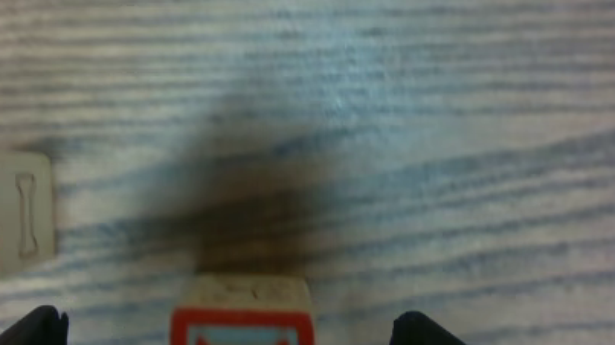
Give me the depth of the point at (148, 200). Answer in a sentence.

I'd say 12.9cm.

Hey, which is nearer the camera, the point at (338, 290) or the point at (260, 301)? Answer in a sentence.

The closer one is the point at (260, 301).

What's the spatial distance between the point at (338, 290) and the point at (614, 251)? Tell me briefly.

Looks like 7.0cm.

How far away does the point at (167, 191) sit from the point where this was shot? Answer in a sentence.

It's roughly 12.9cm from the lens.

how far between the point at (167, 191) and the point at (148, 200)
Tell me briefly.

approx 0.6cm

